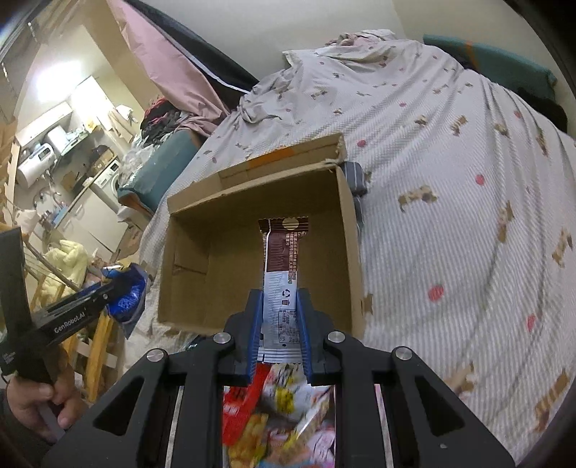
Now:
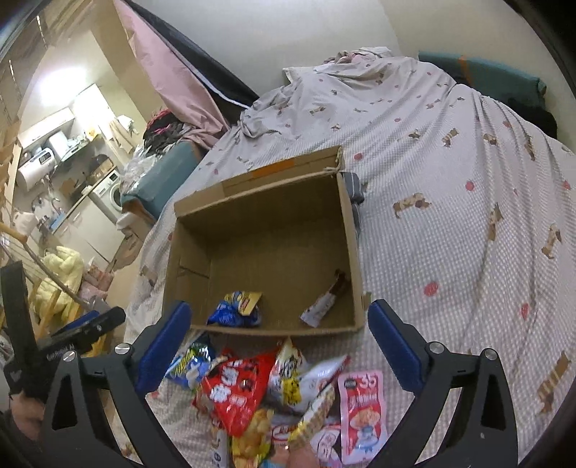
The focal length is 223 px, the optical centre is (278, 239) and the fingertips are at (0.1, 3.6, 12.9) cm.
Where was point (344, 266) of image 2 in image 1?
[344, 265]
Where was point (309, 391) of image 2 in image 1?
[302, 403]
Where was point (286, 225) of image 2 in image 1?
[284, 219]
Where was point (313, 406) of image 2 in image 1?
[307, 416]
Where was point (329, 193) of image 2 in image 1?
[328, 187]
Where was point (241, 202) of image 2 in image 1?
[235, 196]
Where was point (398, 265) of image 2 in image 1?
[402, 265]
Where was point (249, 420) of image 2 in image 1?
[243, 426]
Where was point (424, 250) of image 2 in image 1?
[430, 249]
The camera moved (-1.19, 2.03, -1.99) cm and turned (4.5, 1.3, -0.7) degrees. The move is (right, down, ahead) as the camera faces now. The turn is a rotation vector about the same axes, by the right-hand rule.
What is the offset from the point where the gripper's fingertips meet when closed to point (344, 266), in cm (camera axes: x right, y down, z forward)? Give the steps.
Match in image 1: (344, 265)
Lens distortion: small
Corrected for the turn = (344, 265) rotated by (-4.5, -1.3, 0.7) degrees = (339, 284)
Parallax in y = 284 - 266 = 18 px
Pixels from centre = 284 - 239 = 45 px
Depth = (focal length * move down - pixels from centre * move ahead) / parallax = (223 * 2.03 - 45 * (-1.99)) / 18 = (452.69 - (-89.55)) / 18 = 542.24 / 18 = 30.1 cm
Right of the camera: about 9.2 cm
Down from the camera: about 3.9 cm
Offset = (right, down, depth) - fingertips = (9.2, 3.9, 30.1) - (0.1, 3.6, 12.9) = (9.1, 0.3, 17.2) cm
Between the fingers? no
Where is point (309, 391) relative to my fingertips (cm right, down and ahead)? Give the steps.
Match in image 1: (302, 403)
Lens distortion: too large to triangulate
Depth by eye: about 18.0 cm
Right of the camera: about 3.0 cm
Down from the camera: about 15.0 cm
Offset = (right, down, depth) - fingertips = (3.0, 15.0, 18.0) - (0.1, 3.6, 12.9) = (2.9, 11.4, 5.1) cm
Between the fingers? no
